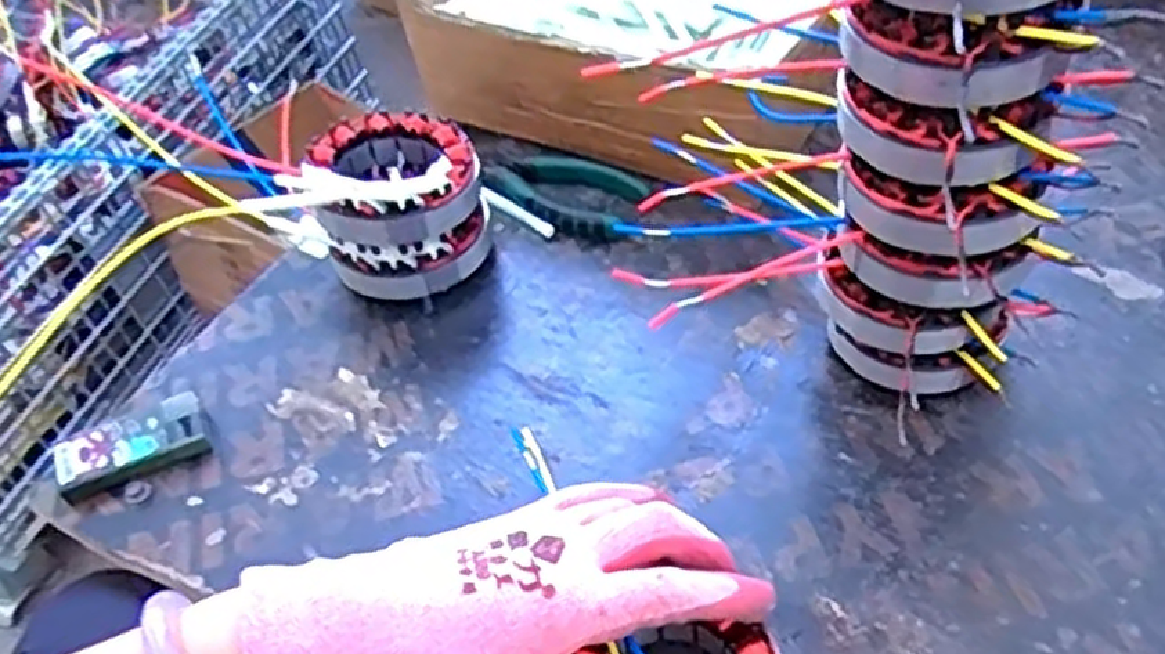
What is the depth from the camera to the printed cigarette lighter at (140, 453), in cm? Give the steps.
Edges: (55, 474), (205, 419)
True size across the view ≈ 7.7 cm
Size in the image = sqrt((205 - 55)^2 + (474 - 419)^2) = 160 px
Focal length ≈ 1000 px
Distance from the camera = focal length * true size / size in the image = 1000 * 7.7 / 160 = 48.1 cm
